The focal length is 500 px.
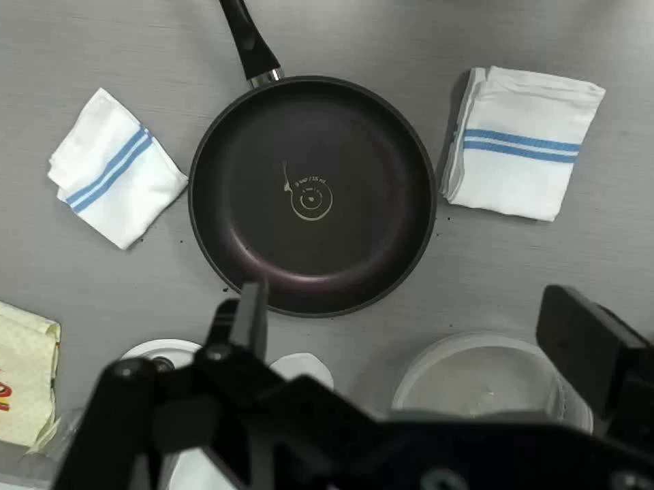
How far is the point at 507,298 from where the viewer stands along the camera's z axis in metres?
0.71

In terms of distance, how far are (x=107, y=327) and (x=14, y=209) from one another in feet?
0.73

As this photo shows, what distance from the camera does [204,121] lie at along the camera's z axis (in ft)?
2.16

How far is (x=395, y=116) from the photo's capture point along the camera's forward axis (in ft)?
1.91

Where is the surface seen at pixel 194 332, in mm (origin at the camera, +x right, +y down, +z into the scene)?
(-202, 134, 753)

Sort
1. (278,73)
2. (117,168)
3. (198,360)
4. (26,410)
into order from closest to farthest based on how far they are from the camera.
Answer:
(198,360), (278,73), (117,168), (26,410)

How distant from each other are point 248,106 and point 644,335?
62.1 cm

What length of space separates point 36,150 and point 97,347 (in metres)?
0.31

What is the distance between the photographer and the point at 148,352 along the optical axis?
74.3cm

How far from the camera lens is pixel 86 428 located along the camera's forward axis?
88 mm

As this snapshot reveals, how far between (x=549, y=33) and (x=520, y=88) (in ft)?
0.24

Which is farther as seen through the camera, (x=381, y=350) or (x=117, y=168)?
(x=381, y=350)

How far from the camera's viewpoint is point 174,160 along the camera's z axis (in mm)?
677

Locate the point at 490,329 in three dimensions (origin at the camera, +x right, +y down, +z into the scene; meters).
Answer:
(0.231, 0.121, 0.722)

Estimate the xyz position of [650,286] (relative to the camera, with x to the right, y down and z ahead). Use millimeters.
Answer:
(434, 56, 692)

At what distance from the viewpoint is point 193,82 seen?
0.64 m

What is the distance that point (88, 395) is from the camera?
805mm

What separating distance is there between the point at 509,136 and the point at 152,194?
46.3 centimetres

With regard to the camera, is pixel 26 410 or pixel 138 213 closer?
pixel 138 213

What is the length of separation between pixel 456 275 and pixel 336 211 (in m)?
0.19

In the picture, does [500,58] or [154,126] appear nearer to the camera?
[500,58]

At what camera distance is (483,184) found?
2.056 ft

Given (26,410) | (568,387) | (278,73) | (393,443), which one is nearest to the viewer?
(393,443)
